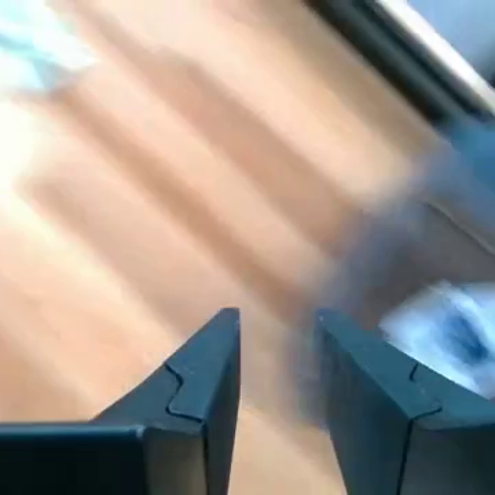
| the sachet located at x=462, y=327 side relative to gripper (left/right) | Right |
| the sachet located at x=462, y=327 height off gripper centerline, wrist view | 7.0 cm down |
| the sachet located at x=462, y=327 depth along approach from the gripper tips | 11.7 cm |
